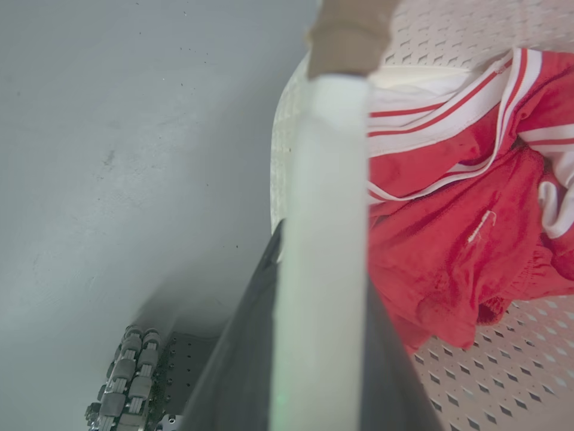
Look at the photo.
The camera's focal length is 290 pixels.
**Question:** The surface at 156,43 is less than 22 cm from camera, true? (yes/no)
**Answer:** No

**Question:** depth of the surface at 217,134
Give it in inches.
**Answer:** I'd estimate 13.9 in.

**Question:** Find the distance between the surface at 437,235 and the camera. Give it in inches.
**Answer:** Its depth is about 8.1 in.

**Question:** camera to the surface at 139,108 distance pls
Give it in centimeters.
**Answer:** The depth is 34.9 cm.

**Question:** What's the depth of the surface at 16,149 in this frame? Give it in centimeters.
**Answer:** 33.4 cm.

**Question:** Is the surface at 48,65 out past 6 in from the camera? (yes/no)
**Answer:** Yes

